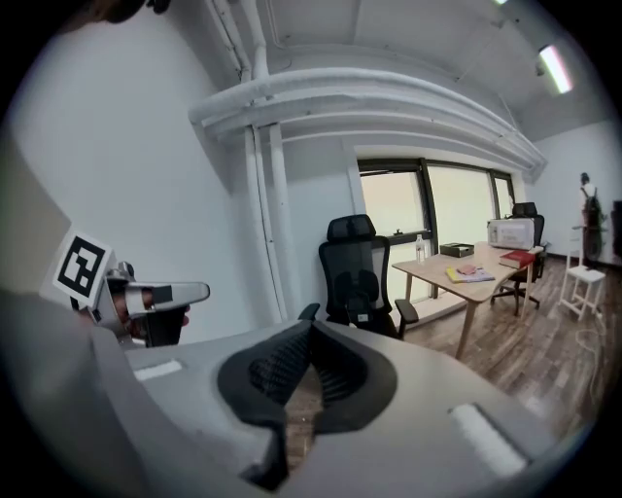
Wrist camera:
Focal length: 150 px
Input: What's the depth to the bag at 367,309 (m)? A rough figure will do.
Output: Approximately 0.94 m.
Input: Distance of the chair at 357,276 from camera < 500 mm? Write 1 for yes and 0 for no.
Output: 0
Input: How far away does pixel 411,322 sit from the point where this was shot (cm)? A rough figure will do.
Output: Its depth is about 58 cm.
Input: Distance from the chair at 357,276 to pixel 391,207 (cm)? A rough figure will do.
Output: Roughly 97 cm in a straight line.
